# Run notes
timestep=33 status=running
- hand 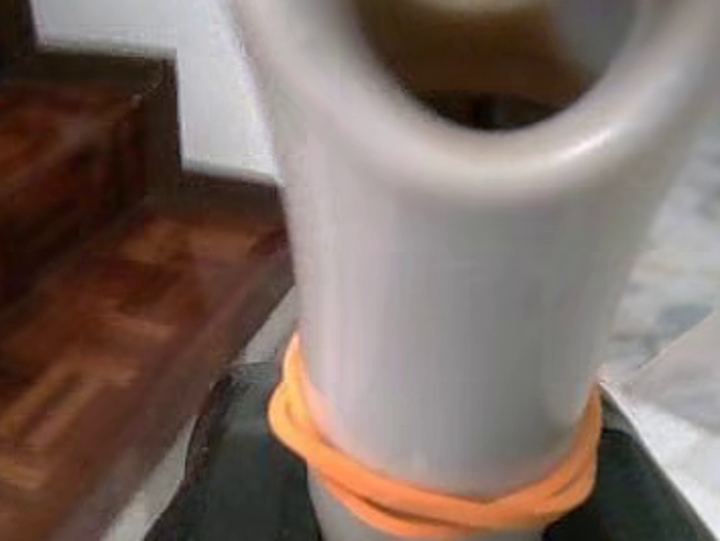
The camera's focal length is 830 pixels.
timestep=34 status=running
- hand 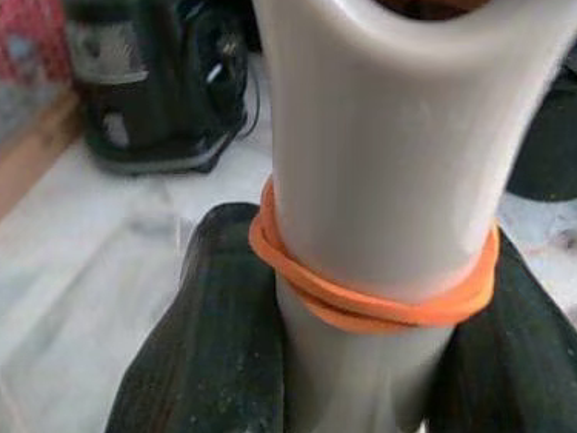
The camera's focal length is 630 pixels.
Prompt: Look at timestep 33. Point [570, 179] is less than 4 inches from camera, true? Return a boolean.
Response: True

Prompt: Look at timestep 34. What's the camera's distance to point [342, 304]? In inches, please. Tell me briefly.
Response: Close to 2.4 inches.

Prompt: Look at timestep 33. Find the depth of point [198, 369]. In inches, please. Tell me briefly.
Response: Point [198, 369] sits about 40.2 inches away.

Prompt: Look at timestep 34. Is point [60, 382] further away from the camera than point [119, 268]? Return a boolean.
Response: False

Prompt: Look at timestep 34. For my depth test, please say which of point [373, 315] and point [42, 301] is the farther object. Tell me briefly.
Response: point [42, 301]

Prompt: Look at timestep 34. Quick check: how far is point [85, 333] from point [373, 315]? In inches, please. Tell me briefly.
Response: About 42.8 inches apart.

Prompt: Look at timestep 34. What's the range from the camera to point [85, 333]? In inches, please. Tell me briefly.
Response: Looks like 42.3 inches.

